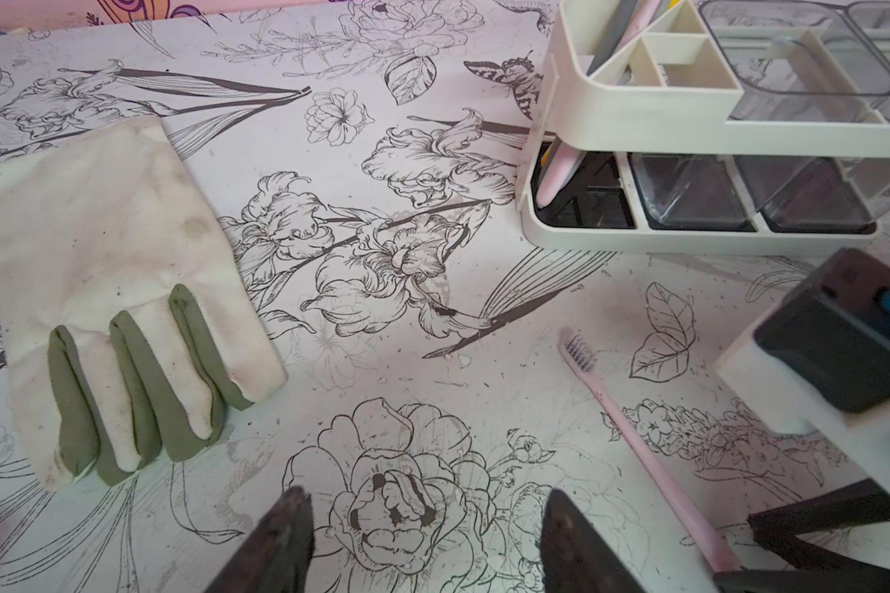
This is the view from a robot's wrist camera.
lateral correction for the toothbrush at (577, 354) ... right
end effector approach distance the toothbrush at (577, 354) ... 13.4 centimeters
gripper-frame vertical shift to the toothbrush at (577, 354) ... down by 5.9 centimeters
